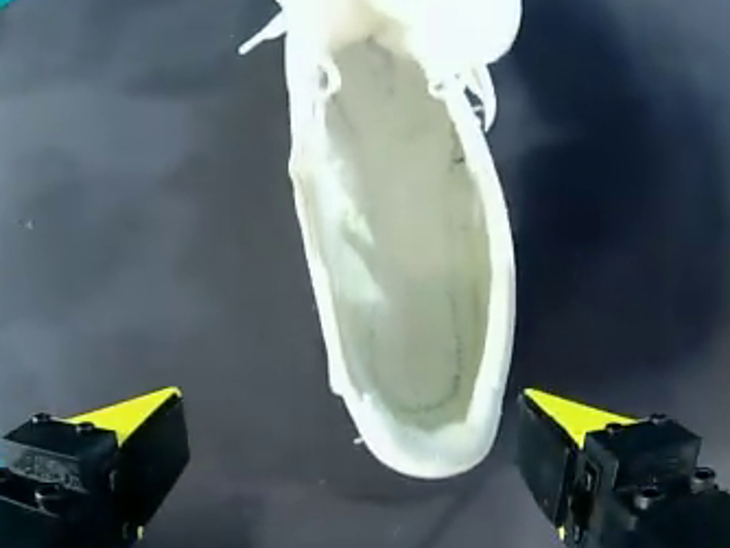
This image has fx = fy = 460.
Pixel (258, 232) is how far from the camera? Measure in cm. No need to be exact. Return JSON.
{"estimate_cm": 26}
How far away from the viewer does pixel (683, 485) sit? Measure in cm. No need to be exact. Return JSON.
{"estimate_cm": 6}
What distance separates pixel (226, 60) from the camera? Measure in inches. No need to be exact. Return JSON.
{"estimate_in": 10}
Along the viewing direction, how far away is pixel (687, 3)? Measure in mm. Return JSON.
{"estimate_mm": 238}
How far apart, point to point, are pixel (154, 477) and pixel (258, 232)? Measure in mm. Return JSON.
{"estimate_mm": 187}
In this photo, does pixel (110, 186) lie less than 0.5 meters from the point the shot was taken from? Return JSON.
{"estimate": true}
